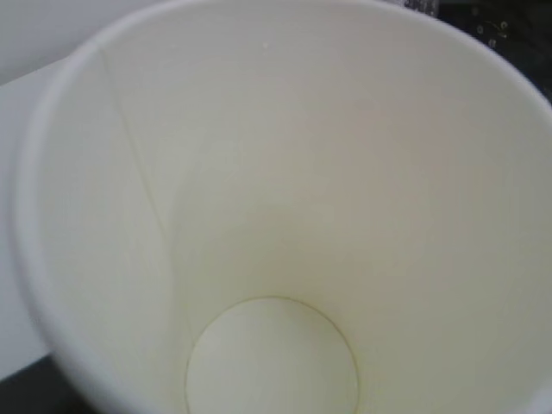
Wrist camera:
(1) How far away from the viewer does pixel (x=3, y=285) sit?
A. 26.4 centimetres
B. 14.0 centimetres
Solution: A
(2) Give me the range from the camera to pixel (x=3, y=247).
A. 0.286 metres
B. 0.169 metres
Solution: A
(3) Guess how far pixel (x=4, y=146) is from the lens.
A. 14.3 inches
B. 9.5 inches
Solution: A
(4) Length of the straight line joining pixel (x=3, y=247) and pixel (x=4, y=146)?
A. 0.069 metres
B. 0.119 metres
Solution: B
